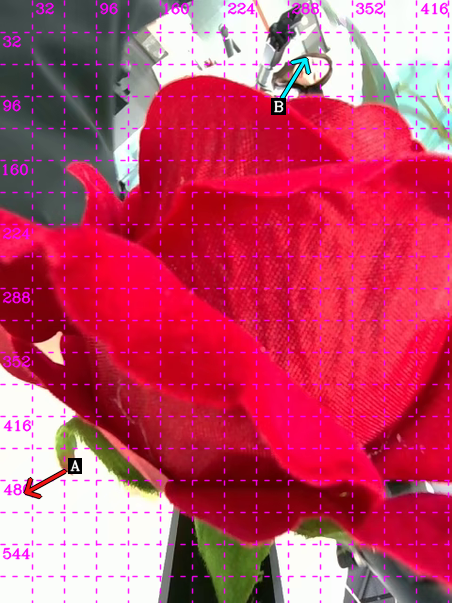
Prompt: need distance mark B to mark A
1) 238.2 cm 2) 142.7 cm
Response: 1) 238.2 cm

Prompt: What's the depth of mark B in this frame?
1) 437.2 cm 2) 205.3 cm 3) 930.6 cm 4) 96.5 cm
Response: 2) 205.3 cm

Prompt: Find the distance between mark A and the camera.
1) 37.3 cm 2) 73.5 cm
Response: 1) 37.3 cm

